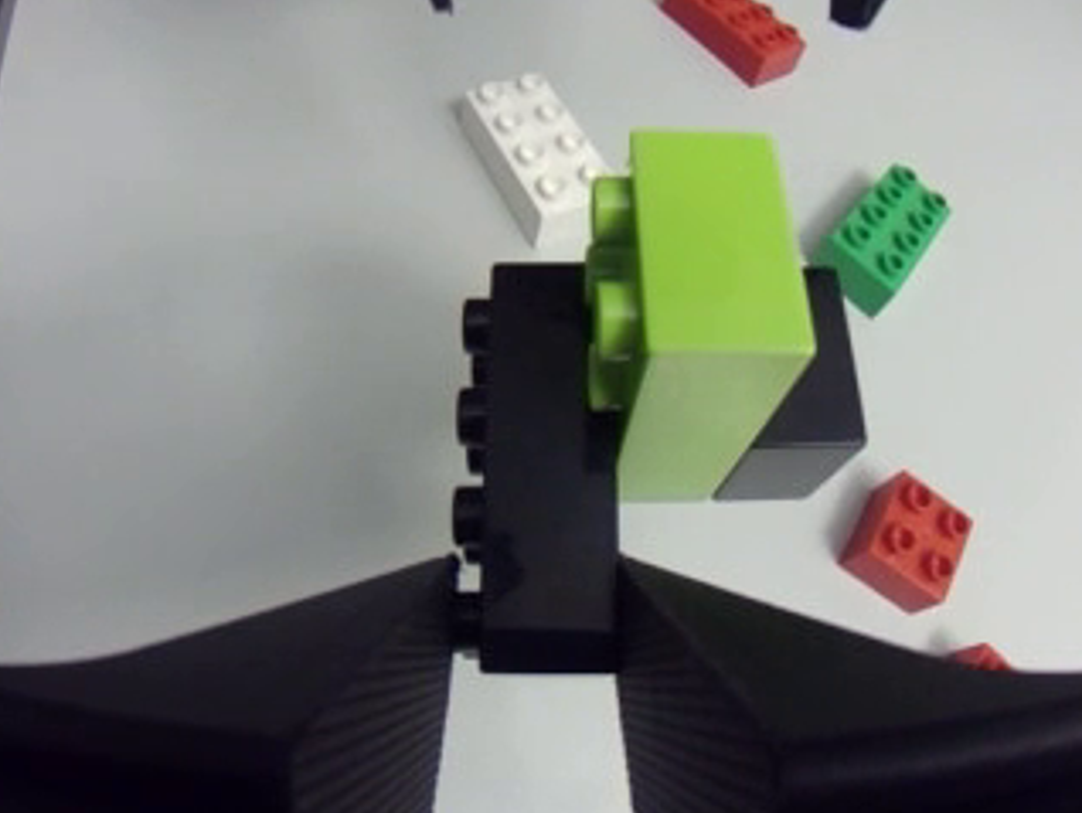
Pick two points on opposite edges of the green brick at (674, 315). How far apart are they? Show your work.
Physical span ≈ 2.9 cm
Edge pixels: (594, 318), (809, 312)
Apparent span = √((809 - 594)² + (318 - 312)²) = 215 px
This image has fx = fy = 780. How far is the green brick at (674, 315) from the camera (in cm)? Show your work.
Distance = focal length · physical span / apparent span = 780 · 2.9 / 215 = 10.5 cm
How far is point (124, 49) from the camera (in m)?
0.28
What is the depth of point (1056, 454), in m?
0.26
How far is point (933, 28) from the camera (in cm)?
38.4
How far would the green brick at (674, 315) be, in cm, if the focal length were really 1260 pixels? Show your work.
Distance = focal length · physical span / apparent span = 1260 · 2.9 / 215 = 17.0 cm
